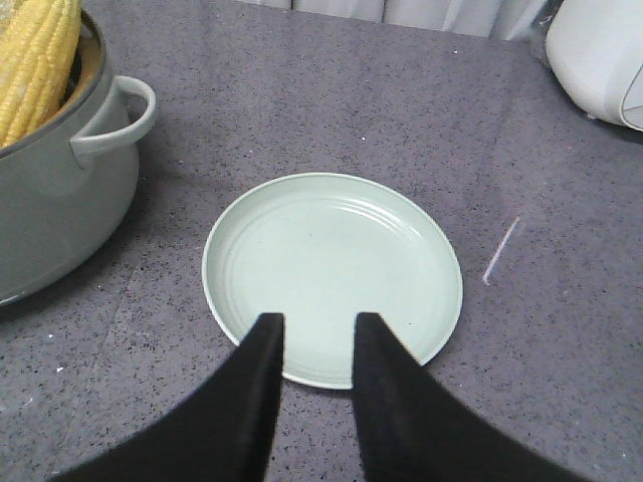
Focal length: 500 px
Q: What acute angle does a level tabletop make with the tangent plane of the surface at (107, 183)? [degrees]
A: 90 degrees
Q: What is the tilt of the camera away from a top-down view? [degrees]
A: 40 degrees
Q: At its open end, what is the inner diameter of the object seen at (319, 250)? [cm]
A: 19 cm
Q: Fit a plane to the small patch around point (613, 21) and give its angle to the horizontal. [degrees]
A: 89 degrees
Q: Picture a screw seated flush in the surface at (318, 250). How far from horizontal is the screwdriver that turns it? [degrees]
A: 87 degrees
